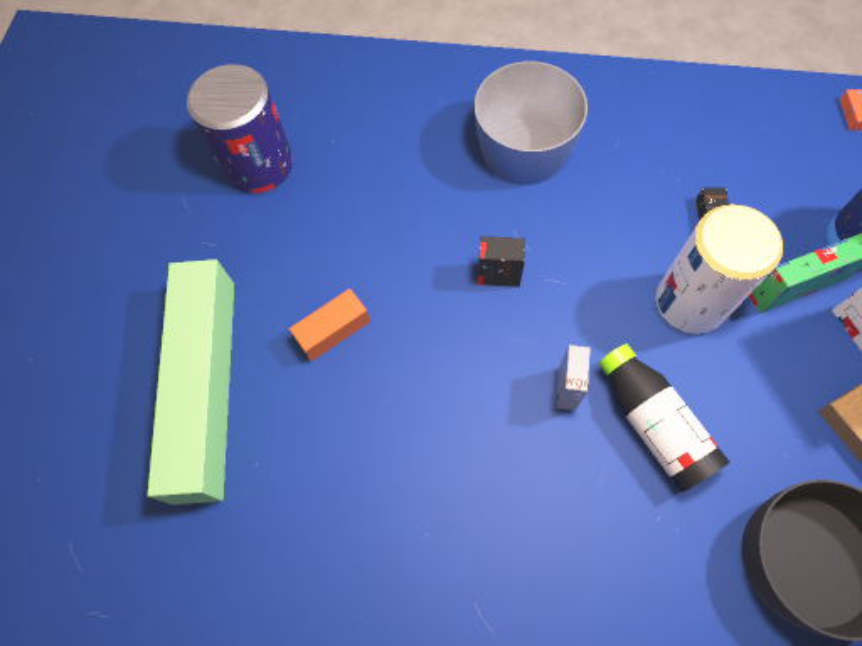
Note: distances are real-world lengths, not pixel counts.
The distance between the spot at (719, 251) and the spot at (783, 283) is 10.2 cm.
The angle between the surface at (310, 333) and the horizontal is 1°.
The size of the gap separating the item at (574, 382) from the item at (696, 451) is 1.5 cm.
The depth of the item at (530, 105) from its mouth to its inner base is 6.6 cm.
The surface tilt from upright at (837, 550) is 90°.
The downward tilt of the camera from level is 68°.
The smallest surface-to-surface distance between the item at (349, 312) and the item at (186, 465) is 6.1 cm.
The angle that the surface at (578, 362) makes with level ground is 1°.
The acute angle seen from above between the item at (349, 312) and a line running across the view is 36°.
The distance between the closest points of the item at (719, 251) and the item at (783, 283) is 2.2 cm.
